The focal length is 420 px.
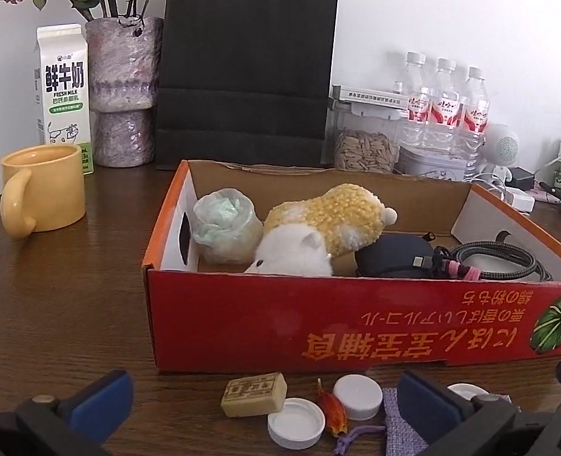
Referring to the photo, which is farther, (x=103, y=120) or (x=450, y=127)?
(x=450, y=127)

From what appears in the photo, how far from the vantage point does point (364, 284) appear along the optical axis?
21.4 cm

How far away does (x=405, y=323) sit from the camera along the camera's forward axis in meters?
0.23

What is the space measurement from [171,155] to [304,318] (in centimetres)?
46.8

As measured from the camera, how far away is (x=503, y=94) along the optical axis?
713 mm

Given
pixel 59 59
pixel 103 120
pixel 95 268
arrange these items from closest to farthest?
pixel 95 268, pixel 59 59, pixel 103 120

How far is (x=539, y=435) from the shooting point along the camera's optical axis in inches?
2.82

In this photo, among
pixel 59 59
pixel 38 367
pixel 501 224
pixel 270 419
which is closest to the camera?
pixel 270 419

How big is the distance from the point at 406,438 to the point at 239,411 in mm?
90

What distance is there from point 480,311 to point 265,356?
13.6 centimetres

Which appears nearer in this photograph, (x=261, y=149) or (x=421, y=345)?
(x=421, y=345)

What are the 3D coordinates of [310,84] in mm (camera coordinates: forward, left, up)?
(588, -44, 213)

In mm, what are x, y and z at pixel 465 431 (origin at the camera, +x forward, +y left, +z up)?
(73, -39, -41)

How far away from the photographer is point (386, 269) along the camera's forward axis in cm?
31.1

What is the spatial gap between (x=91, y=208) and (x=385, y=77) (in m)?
0.54

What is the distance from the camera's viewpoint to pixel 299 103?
0.60m

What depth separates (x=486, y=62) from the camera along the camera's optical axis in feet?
2.25

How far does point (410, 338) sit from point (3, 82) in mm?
811

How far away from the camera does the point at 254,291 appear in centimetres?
20.8

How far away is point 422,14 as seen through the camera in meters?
0.65

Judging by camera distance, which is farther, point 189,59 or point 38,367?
point 189,59

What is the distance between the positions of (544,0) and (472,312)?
0.79m

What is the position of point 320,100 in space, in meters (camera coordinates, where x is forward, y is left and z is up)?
(0.597, -0.059, 0.190)
